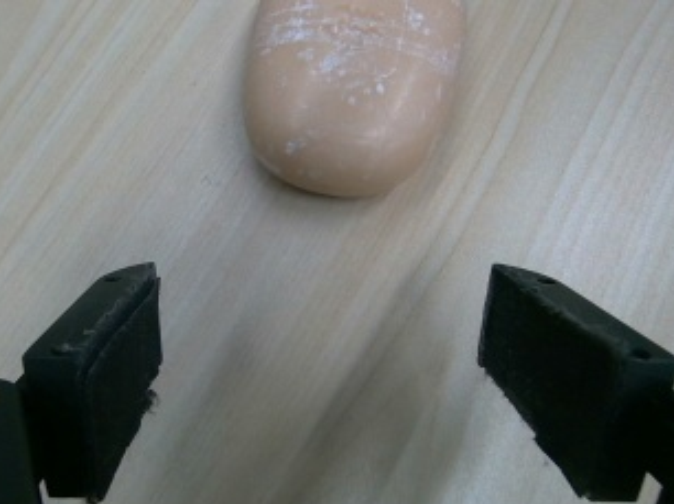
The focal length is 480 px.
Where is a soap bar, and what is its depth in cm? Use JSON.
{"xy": [353, 93], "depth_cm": 11.8}
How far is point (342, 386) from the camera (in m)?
0.128
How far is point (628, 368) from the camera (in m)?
0.064
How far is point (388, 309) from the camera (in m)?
0.132
